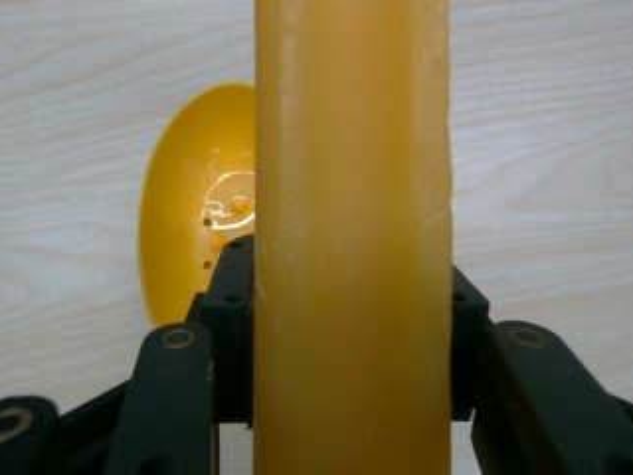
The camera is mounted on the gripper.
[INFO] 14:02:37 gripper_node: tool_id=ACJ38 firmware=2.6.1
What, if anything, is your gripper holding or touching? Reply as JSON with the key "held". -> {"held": "long translucent amber bar"}
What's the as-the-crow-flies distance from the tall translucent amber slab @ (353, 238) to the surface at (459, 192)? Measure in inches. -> Approximately 7.7in
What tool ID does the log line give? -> The tool ID is ACJ38.
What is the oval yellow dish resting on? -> A pale wood-grain surface
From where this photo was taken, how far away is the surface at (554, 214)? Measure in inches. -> Approximately 9.8in
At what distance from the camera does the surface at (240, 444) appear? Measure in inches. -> Approximately 8.3in
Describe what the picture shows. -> Black gripper fingers are around a long, translucent amber bar, with an oval yellow dish with small holes partly hidden behind it on a pale wood-grain surface.
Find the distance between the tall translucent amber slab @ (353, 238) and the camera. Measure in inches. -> Approximately 2.6in
